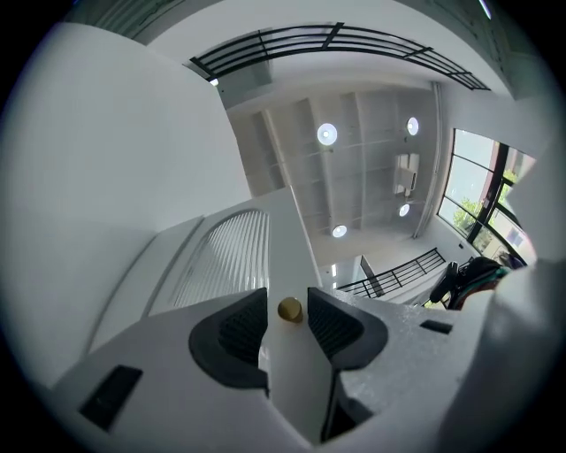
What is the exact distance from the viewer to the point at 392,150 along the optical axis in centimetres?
370.7

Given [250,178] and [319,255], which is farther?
[319,255]

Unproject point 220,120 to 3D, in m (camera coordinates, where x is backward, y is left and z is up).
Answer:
(-1.287, 0.798, 1.255)

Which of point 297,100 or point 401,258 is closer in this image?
point 297,100

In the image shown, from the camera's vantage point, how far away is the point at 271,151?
3.98 metres

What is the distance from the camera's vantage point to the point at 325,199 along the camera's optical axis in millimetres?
4957

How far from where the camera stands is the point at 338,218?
5.34 metres

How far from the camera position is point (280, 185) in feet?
15.20

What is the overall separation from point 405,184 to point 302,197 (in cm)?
385.0

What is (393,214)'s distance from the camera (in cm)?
515.6

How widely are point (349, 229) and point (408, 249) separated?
283.6 cm

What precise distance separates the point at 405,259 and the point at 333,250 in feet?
10.32

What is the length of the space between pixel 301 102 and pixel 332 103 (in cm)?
93.8

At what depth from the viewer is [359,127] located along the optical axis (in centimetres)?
342.4

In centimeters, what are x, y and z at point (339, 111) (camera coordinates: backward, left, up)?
(-321.4, -161.9, 343.1)

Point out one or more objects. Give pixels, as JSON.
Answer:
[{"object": "small brass knob", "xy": [289, 308]}]

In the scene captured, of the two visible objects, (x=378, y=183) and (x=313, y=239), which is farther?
(x=313, y=239)

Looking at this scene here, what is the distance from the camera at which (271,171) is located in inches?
170.65
